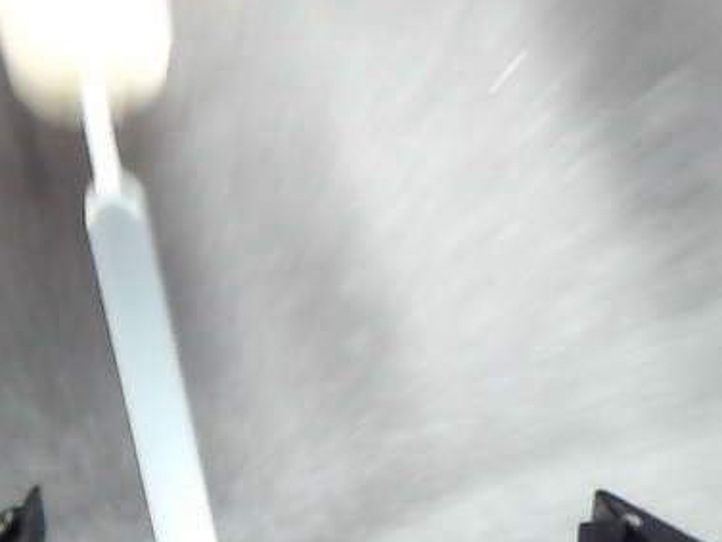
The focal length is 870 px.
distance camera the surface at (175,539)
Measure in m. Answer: 0.262
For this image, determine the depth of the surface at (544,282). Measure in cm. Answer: 33.8
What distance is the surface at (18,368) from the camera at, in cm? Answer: 27.8
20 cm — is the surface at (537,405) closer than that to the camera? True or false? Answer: false
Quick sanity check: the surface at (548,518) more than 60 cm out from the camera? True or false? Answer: false
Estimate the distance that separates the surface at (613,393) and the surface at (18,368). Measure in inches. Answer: 8.4
